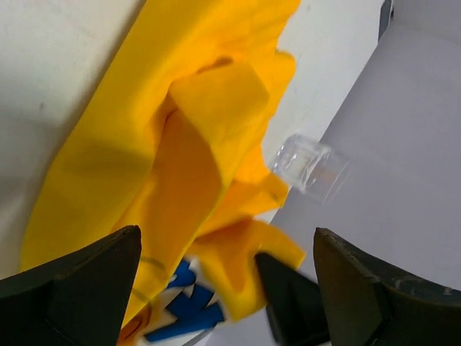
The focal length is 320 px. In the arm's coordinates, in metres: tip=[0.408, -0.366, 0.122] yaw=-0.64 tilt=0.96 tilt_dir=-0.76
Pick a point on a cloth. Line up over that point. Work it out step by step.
Cloth: at (186, 146)
Where the gripper would land: (124, 169)
Offset right in the picture ≈ 0.036 m
Offset up in the picture ≈ -0.007 m, ignoring height (the point only appears above the landing spot because of the viewpoint)
Picture right, in the arm's axes = (cos(yaw), sin(yaw)) = (cos(-0.64), sin(-0.64)) = (0.802, -0.597)
Picture up, in the arm's axes = (-sin(yaw), cos(yaw)) = (0.597, 0.802)
Move = offset right × picture right + offset up × picture up = 0.036 × (0.802, -0.597) + (-0.007) × (0.597, 0.802) = (0.025, -0.027) m
Target = tip + move = (0.408, -0.366) + (0.025, -0.027) = (0.433, -0.393) m
Length of the move = √(0.025² + (-0.027)²) = 0.037 m
Already lined up (within 0.02 m)? 0.037 ≥ 0.02, so no
